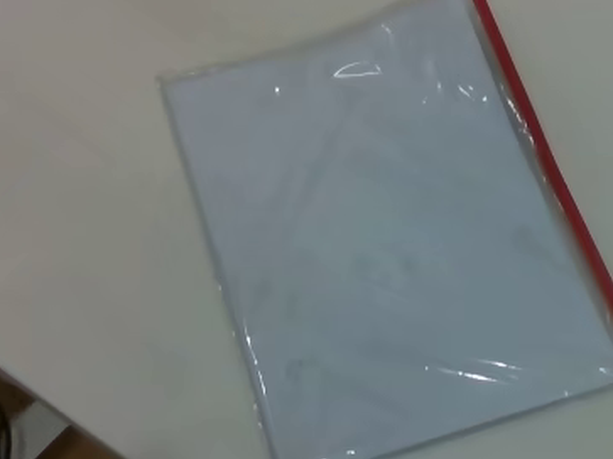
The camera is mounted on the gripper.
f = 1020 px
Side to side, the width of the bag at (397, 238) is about 23 cm.
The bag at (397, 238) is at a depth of 66 cm.
